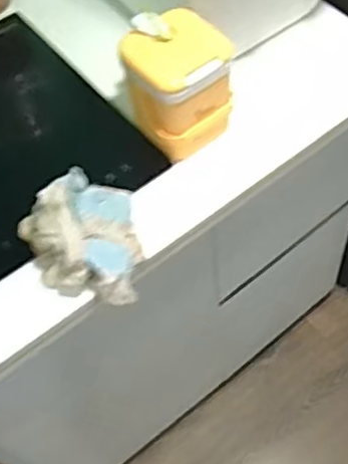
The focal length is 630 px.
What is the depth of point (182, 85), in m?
0.793
